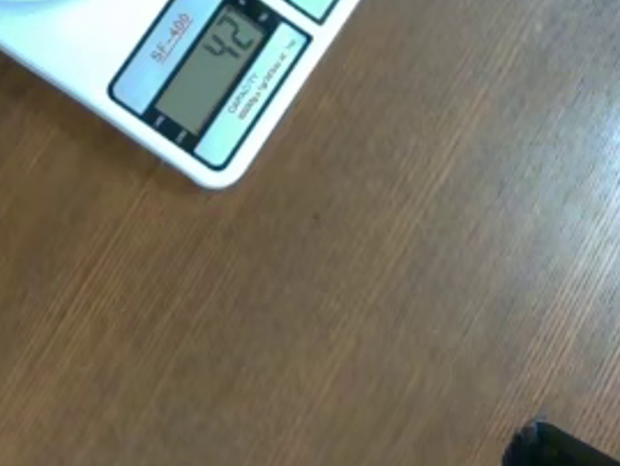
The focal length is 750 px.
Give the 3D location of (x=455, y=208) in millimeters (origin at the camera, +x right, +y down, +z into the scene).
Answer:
(57, -10, 323)

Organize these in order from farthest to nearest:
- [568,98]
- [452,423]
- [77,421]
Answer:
[568,98] > [452,423] > [77,421]

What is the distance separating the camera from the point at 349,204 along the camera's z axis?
12.39 inches

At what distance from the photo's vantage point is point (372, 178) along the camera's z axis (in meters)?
0.318

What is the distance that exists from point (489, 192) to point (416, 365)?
7.7 centimetres

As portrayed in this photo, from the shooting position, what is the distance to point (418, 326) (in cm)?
31.5

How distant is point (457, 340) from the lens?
31.8 centimetres

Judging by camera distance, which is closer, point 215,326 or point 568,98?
point 215,326

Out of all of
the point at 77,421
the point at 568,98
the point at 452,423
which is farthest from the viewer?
the point at 568,98

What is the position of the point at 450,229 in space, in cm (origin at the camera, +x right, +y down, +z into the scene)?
(5.5, -0.2, 32.2)

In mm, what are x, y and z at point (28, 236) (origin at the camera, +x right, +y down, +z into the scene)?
(-113, 2, 288)

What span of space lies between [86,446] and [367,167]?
159 mm

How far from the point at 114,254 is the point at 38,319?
0.130 ft

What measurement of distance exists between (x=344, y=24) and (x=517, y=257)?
0.392 feet

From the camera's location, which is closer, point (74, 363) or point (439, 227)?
point (74, 363)

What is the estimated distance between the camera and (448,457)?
0.312 metres

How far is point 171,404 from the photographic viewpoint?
11.54 inches

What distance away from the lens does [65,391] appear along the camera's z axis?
286 millimetres

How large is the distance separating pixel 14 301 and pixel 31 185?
0.047 metres

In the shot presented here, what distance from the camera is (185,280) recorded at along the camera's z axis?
0.299 meters

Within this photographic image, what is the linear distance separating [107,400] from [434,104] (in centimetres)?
18.0

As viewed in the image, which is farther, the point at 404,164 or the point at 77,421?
the point at 404,164

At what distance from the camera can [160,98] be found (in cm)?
28.4
